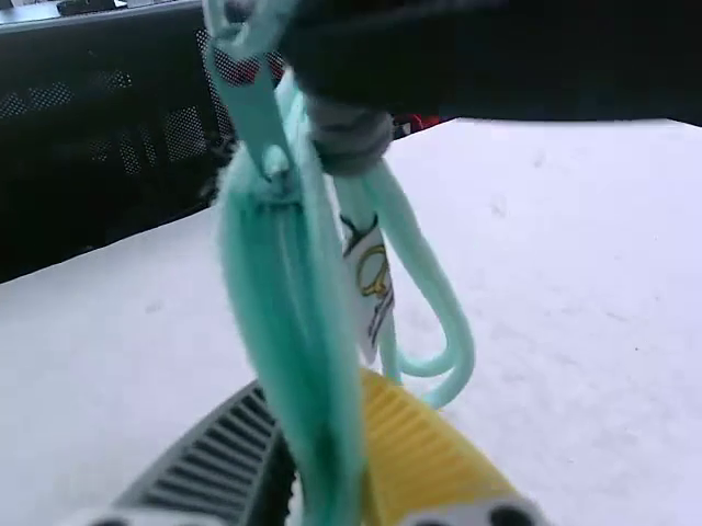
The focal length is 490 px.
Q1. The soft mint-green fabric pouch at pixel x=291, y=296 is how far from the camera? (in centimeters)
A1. about 9.6 cm

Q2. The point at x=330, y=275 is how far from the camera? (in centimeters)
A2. about 9.8 cm

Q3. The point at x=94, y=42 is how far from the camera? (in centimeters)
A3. about 45.3 cm

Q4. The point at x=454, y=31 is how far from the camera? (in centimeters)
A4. about 6.5 cm

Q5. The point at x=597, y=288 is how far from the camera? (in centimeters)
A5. about 36.5 cm

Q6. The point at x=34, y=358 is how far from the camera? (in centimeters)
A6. about 36.3 cm

